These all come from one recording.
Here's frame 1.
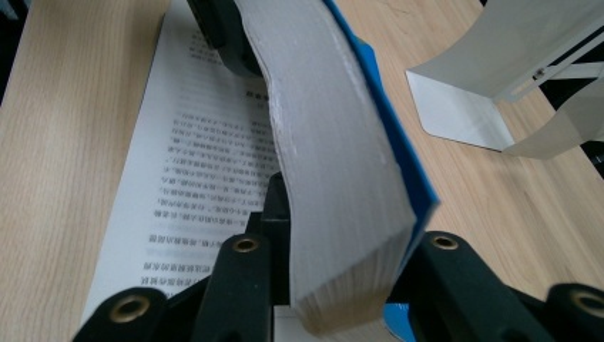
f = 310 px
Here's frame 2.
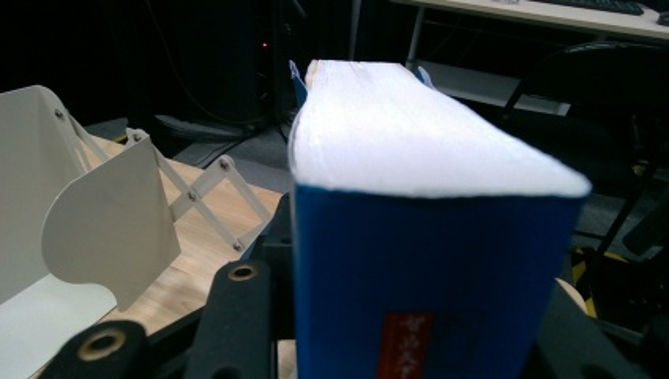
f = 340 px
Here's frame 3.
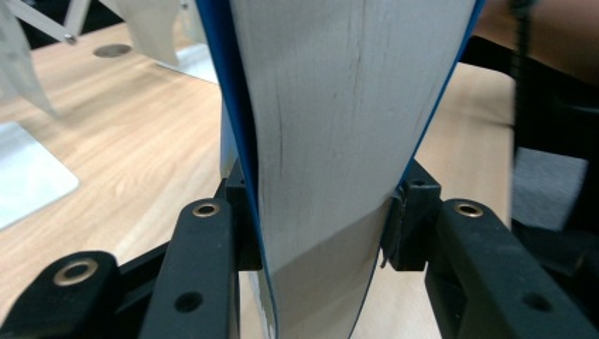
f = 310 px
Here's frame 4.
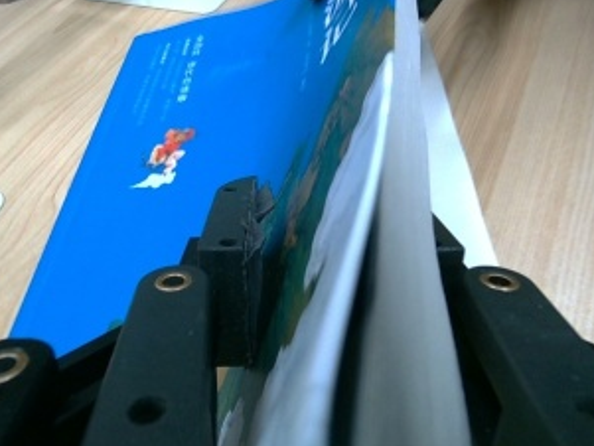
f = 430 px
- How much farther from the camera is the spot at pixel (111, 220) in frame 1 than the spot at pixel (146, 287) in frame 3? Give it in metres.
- 0.092 m
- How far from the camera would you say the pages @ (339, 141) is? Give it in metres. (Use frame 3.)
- Approximately 0.065 m
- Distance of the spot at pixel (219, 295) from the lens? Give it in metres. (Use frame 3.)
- Approximately 0.050 m
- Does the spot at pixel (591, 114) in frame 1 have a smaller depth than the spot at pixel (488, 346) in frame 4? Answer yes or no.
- No
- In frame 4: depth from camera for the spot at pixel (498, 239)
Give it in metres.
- Approximately 0.175 m
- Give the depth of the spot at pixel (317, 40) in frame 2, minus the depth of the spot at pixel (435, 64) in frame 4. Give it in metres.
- 1.325 m
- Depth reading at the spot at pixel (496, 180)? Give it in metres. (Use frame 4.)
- Approximately 0.193 m
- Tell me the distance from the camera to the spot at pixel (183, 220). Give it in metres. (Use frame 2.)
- Approximately 0.404 m
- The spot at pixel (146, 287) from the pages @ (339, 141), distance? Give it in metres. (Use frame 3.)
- Approximately 0.052 m
